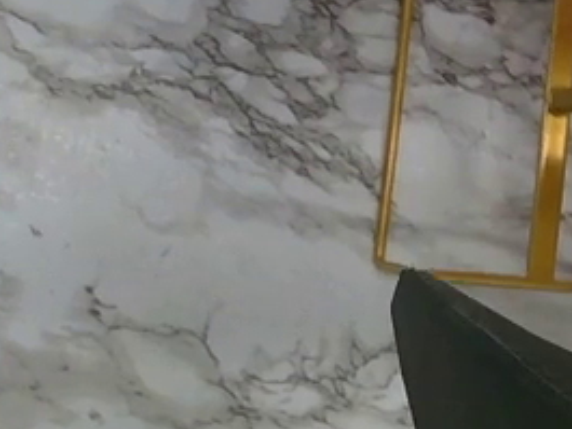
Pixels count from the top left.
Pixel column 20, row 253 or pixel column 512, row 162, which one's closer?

pixel column 20, row 253

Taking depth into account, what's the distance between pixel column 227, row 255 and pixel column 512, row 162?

13.8 centimetres

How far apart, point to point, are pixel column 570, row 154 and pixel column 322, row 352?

14.7 centimetres

